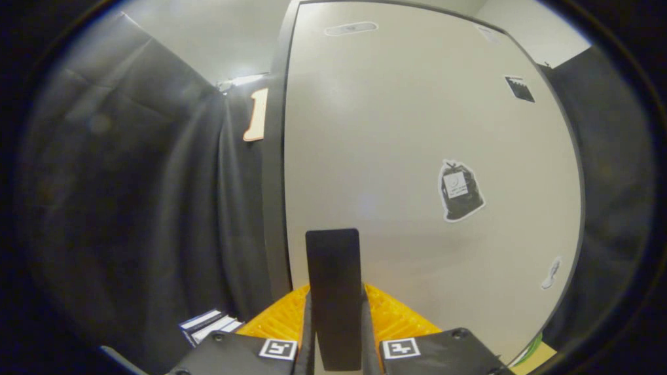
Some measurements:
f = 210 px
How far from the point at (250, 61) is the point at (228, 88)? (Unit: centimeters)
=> About 25.3 centimeters apart.
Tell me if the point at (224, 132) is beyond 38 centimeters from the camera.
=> yep
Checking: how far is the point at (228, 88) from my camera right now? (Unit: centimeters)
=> It's roughly 98.3 centimeters from the lens.
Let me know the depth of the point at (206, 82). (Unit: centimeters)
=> 77.8 centimeters, roughly.
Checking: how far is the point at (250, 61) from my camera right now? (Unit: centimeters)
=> About 100.9 centimeters from the camera.
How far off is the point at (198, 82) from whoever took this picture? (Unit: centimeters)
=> Depth: 72.3 centimeters.
